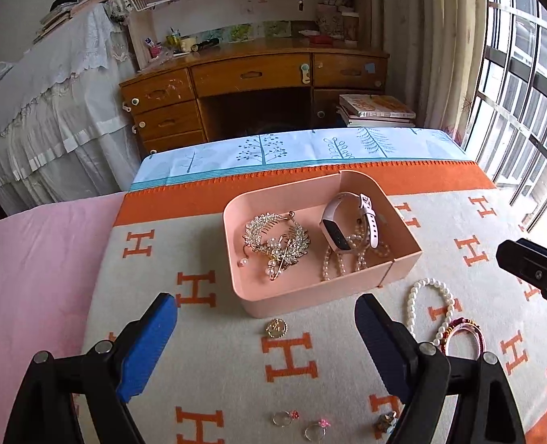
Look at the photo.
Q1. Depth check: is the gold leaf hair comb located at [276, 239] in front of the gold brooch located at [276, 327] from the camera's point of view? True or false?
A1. false

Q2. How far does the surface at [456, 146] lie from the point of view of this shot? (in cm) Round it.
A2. 41 cm

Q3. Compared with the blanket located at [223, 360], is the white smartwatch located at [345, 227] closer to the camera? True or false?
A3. false

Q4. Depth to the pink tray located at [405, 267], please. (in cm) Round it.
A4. 21 cm

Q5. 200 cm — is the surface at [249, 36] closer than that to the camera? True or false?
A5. true

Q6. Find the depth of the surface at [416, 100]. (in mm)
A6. 760 mm

